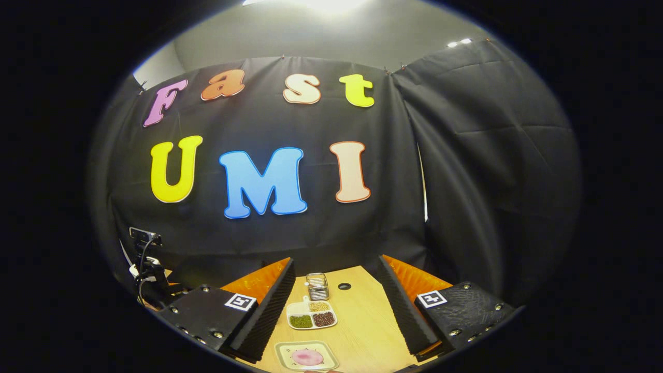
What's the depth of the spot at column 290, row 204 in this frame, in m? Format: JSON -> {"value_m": 0.638}
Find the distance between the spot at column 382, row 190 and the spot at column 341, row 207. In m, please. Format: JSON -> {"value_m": 0.228}
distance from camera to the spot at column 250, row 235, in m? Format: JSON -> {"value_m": 0.581}
